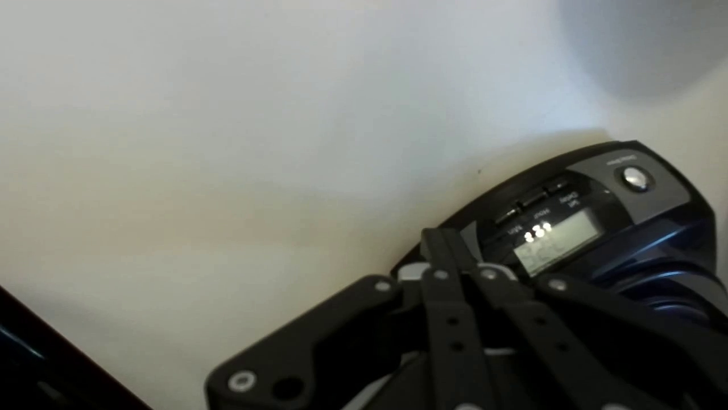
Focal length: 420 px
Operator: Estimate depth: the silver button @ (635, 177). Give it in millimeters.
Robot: 178 mm
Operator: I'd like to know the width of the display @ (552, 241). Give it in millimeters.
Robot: 15 mm
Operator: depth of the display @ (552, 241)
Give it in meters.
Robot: 0.169 m
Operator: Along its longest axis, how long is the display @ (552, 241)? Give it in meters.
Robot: 0.034 m
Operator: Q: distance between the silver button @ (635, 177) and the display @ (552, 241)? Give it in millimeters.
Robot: 48 mm
